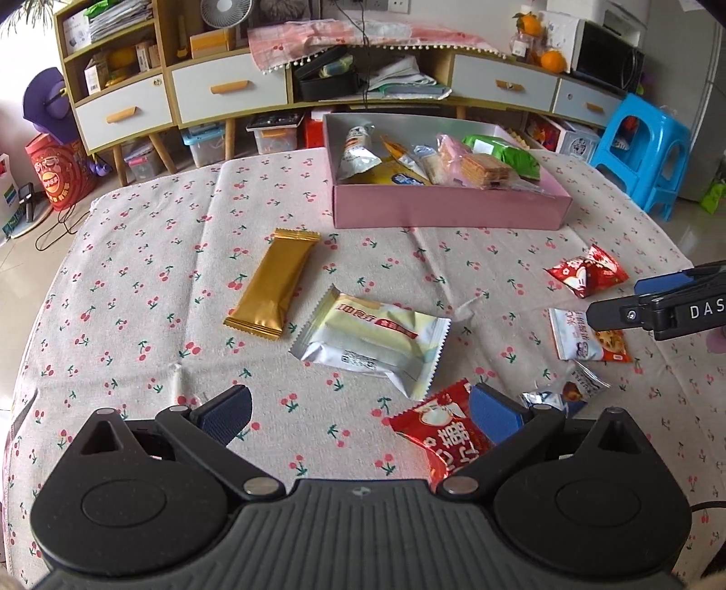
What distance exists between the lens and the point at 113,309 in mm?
234

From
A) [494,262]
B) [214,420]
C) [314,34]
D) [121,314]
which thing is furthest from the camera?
[314,34]

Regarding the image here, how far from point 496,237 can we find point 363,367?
0.20 m

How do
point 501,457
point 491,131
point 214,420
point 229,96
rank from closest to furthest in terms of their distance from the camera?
point 501,457, point 214,420, point 491,131, point 229,96

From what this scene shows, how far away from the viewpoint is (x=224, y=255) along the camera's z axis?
0.27 meters

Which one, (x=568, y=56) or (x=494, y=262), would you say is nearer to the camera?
(x=494, y=262)

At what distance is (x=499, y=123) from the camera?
4.141ft

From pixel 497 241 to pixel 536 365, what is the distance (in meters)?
0.14

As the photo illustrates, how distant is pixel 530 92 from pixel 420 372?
51.34 inches

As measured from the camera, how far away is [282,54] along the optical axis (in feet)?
2.53

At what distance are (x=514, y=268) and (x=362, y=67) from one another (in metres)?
1.04

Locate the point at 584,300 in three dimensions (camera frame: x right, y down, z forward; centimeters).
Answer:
(20.0, -0.7, 25.4)

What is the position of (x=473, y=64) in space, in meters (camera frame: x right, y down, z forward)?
(0.385, -0.827, 0.875)

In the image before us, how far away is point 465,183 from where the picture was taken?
30.3 cm

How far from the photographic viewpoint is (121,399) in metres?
0.18

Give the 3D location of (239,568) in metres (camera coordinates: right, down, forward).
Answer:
(-0.018, 0.039, 0.037)

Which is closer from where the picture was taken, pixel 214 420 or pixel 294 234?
pixel 214 420

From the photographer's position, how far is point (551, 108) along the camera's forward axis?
1.02 metres

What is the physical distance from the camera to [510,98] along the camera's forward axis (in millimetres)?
987

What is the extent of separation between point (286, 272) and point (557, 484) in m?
0.22

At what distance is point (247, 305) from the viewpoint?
22.9 cm

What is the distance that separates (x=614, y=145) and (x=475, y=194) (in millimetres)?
1472

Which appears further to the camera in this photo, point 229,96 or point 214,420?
point 229,96
